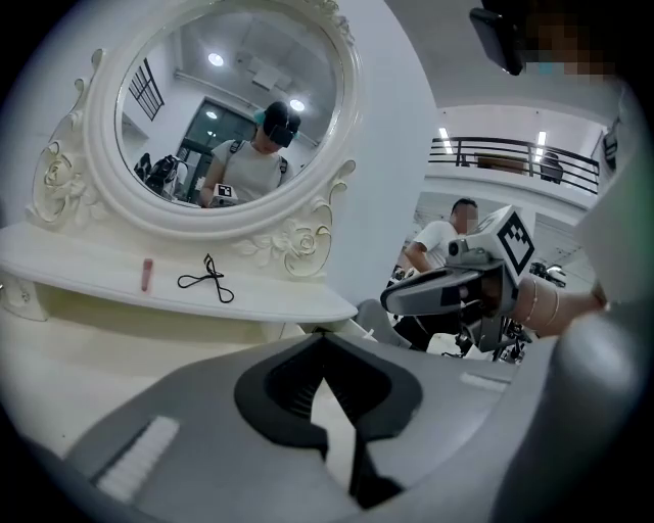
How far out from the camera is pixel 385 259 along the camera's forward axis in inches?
25.98

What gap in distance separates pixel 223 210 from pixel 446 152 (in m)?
3.905

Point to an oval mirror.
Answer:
(236, 93)

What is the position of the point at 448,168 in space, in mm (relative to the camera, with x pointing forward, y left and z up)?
(2107, -2238, 1669)

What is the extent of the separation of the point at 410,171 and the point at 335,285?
592mm

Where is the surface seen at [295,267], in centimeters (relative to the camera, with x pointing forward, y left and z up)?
(35.1, 6.7, -1.7)

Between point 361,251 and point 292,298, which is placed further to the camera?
point 361,251

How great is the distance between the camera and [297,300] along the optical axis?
0.913ft

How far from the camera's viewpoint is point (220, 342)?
0.207m

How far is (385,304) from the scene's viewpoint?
5.98 inches

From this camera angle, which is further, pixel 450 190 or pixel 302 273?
pixel 450 190

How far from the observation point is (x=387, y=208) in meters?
0.552

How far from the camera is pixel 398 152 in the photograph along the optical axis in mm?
486

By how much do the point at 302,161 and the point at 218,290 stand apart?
29.4 cm

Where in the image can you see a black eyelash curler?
(209,279)

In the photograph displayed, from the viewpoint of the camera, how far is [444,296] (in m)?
0.118

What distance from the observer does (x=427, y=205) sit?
3.097 m

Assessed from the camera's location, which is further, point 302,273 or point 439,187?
point 439,187

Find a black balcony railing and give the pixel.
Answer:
(511, 154)

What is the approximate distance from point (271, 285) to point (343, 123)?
1.316 ft

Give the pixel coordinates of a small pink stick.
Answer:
(146,275)

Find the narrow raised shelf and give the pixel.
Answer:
(93, 271)
